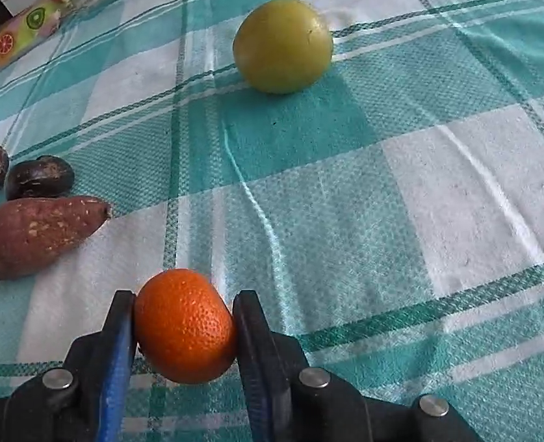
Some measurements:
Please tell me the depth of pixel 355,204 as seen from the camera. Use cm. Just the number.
15.3
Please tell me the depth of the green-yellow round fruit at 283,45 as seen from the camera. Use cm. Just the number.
17.7
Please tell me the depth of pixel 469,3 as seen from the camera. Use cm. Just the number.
21.2
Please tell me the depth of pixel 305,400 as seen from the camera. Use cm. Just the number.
7.9
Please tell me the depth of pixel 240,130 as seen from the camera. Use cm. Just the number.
20.1
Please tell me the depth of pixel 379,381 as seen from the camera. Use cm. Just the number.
11.3
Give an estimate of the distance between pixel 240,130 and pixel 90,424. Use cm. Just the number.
16.2
